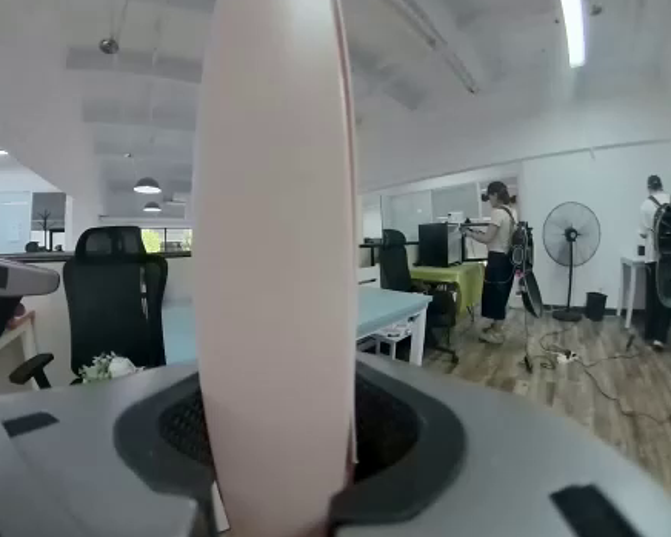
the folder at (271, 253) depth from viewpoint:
6.6 cm.
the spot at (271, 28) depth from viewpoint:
6.0 cm.
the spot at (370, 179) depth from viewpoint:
449.7 cm.
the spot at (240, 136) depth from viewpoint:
6.1 cm.
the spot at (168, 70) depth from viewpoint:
199.5 cm.
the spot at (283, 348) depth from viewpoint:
7.0 cm.
